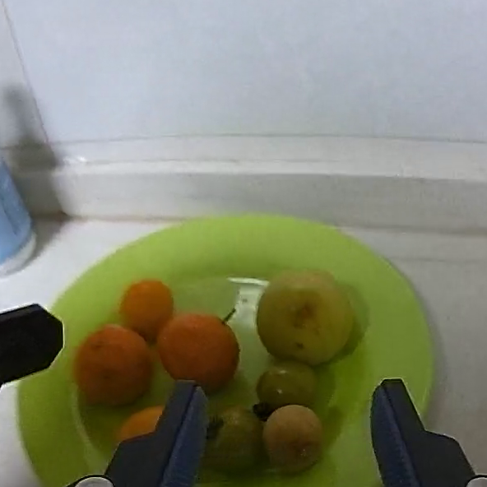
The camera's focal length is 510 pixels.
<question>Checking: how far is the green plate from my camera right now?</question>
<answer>0.317 m</answer>
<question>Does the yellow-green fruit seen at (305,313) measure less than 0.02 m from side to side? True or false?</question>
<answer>false</answer>
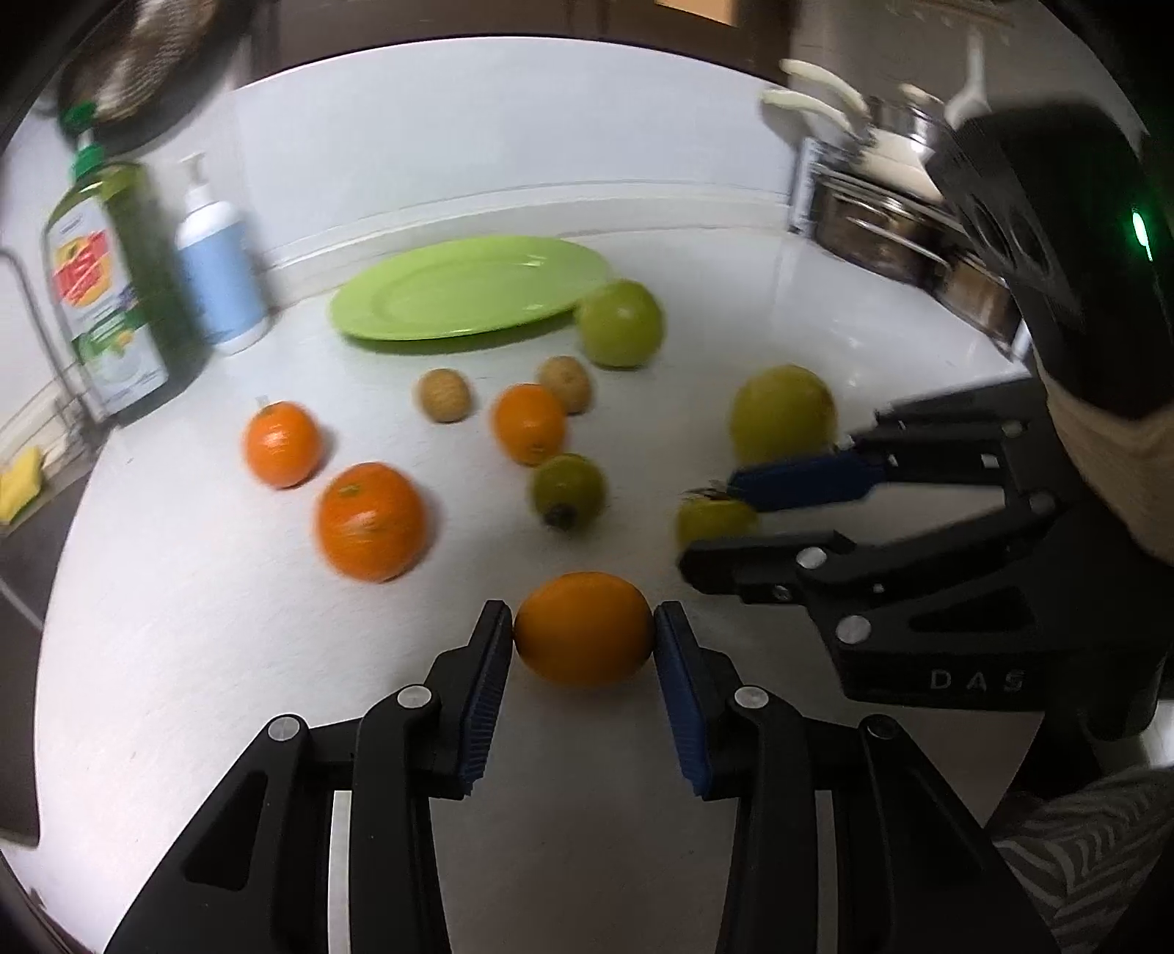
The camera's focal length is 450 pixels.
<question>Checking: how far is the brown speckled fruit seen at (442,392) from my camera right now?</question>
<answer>0.198 m</answer>
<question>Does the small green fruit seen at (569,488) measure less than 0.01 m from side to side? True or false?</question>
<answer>false</answer>
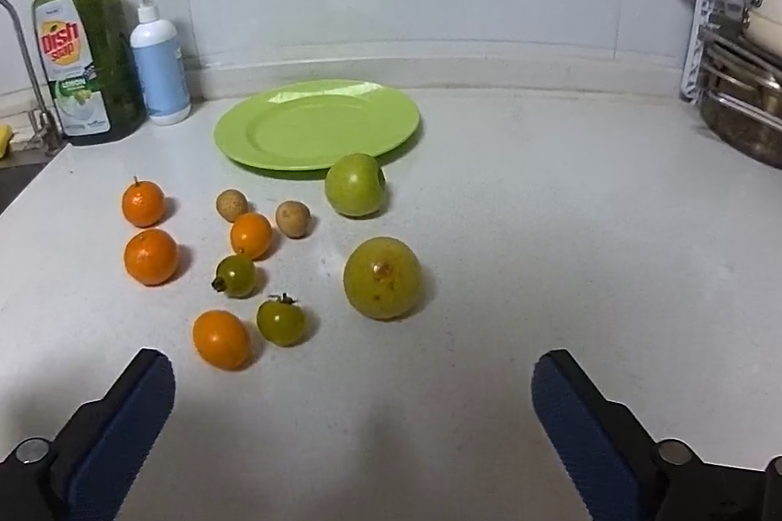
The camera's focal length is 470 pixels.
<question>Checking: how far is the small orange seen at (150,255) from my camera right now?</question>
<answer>0.308 m</answer>
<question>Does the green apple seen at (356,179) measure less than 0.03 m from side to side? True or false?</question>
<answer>false</answer>
